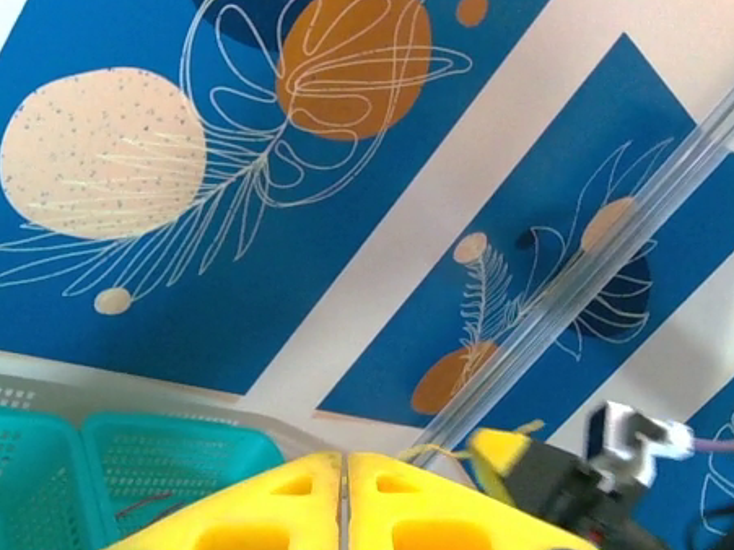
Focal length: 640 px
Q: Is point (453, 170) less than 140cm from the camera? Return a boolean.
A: true
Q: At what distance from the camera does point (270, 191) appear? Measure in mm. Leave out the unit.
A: 636
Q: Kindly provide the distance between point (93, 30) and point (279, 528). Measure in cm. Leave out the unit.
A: 49.0
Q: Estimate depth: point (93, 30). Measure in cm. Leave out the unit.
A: 46.6
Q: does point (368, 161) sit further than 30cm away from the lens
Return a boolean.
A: true
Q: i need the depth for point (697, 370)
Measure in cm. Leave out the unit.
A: 86.5
